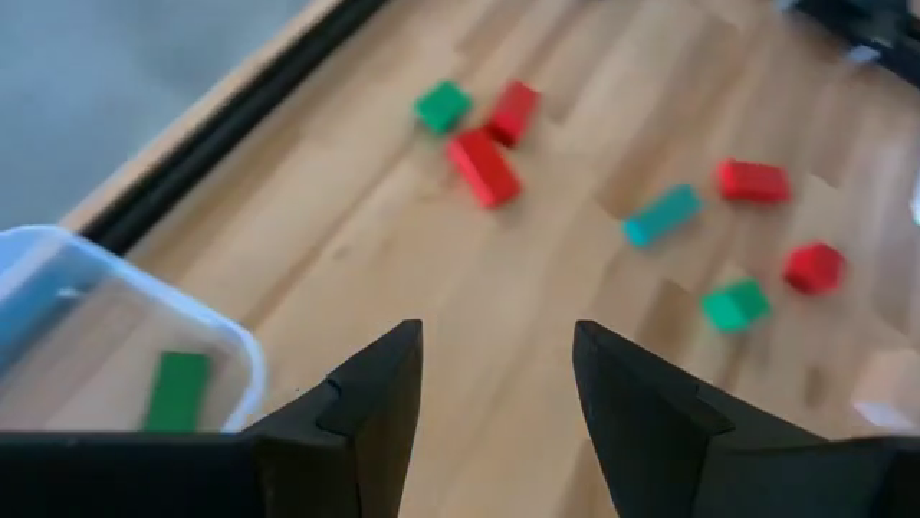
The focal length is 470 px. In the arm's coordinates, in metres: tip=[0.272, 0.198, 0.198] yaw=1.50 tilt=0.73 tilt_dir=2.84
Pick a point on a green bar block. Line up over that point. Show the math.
Green bar block: at (736, 304)
Spot straight below the gripper: (416, 403)
Offset right in the image ≈ 0.237 m
Offset up in the image ≈ 0.072 m
Image right, in the arm's axes = (cos(yaw), sin(yaw)) = (cos(1.50), sin(1.50)) = (0.071, 0.997)
Image up, in the arm's axes = (-sin(yaw), cos(yaw)) = (-0.997, 0.071)
Move = offset right × image right + offset up × image up = 0.237 × (0.071, 0.997) + 0.072 × (-0.997, 0.071) = (-0.055, 0.241) m
New position = tip + move = (0.272, 0.198) + (-0.055, 0.241) = (0.217, 0.439) m
Distance to move = √((-0.055)² + 0.241²) = 0.247 m
Already lined up (within 0.02 m)? 0.247 ≥ 0.02, so no
